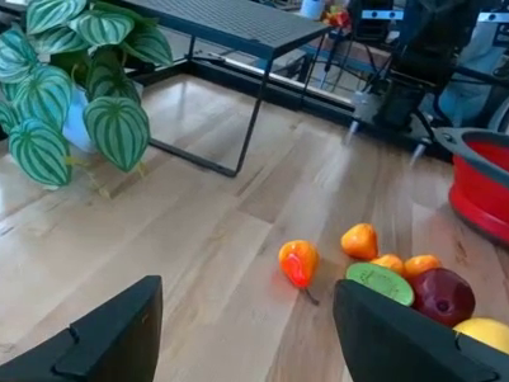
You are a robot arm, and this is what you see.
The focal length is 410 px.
Along its own axes, the gripper should go toward the plant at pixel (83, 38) by one hundred twenty millimetres left and ninety-one millimetres up.
The forward distance from the fingertips along the gripper's axis to the plant is two hundred eighty-four millimetres.
